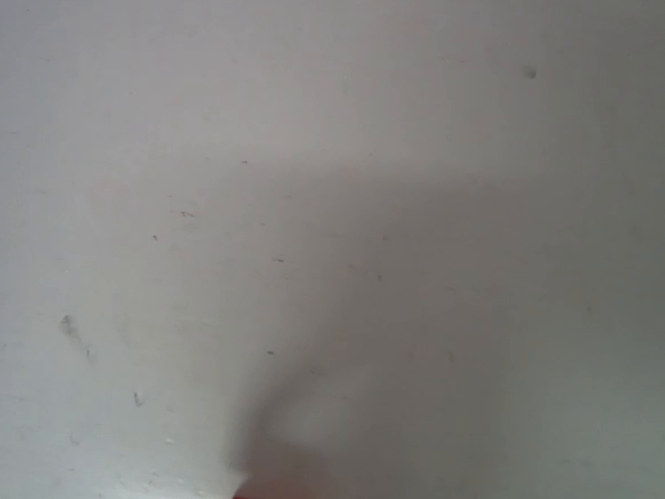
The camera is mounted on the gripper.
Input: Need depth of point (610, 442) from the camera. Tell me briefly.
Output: From the lens, point (610, 442) is about 122 mm away.
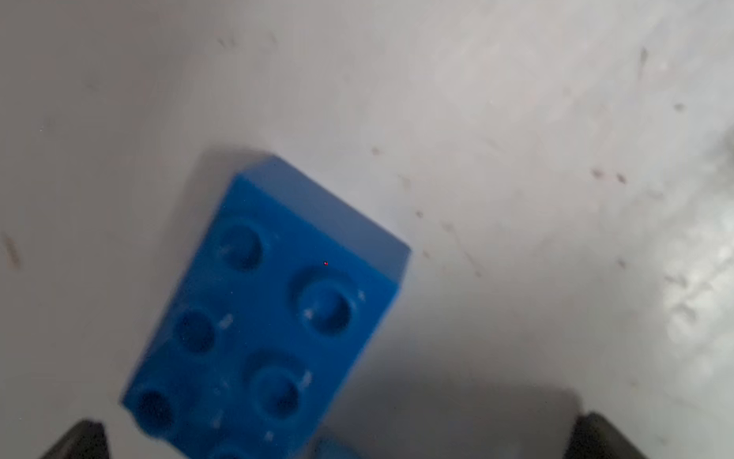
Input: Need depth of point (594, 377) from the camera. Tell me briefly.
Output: From the lens, point (594, 377) is about 103 mm away.
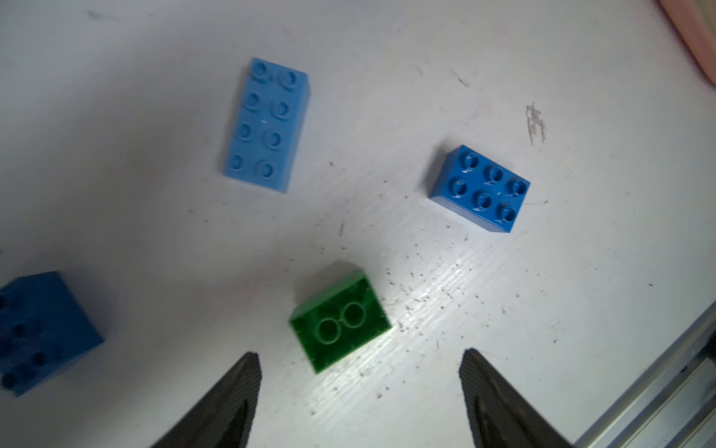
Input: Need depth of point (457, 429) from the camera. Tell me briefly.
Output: From the lens, point (457, 429) is about 164 mm away.
